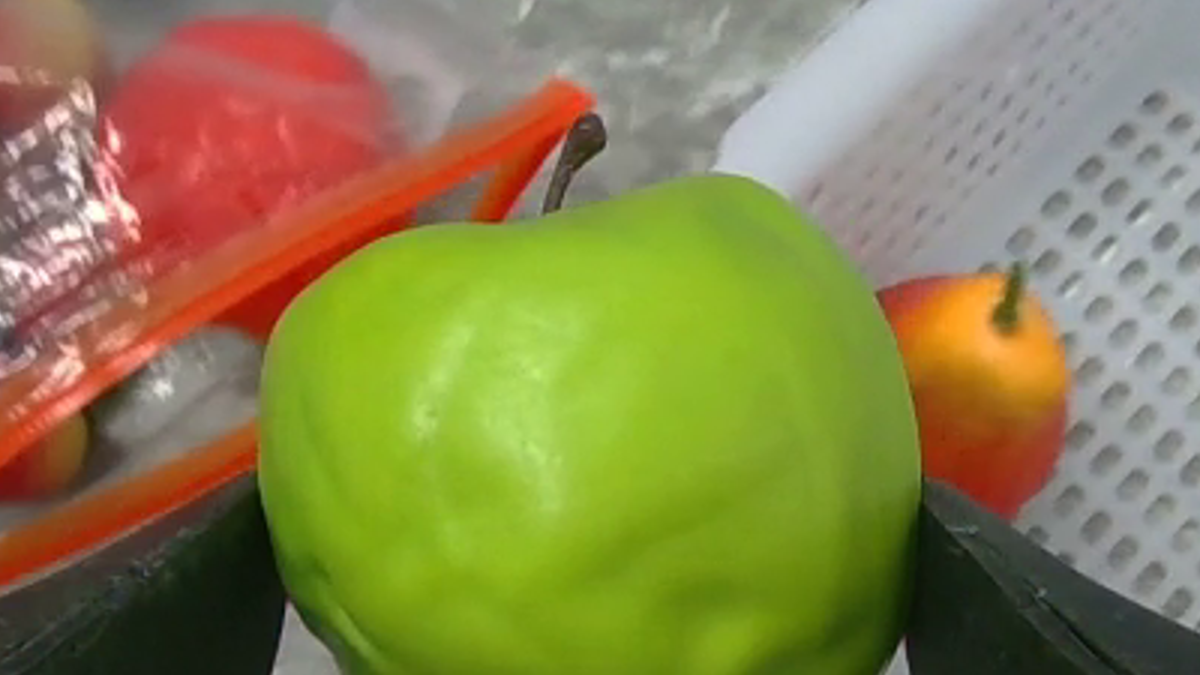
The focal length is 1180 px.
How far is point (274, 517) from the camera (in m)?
0.128
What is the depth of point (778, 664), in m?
0.120
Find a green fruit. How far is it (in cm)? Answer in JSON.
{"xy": [592, 481], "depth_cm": 11.2}
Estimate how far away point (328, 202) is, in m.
0.255
